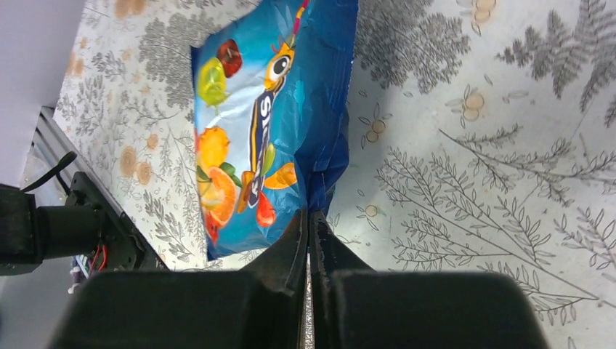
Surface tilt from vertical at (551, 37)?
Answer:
Roughly 90 deg
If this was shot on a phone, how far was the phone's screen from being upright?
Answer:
Roughly 57 deg
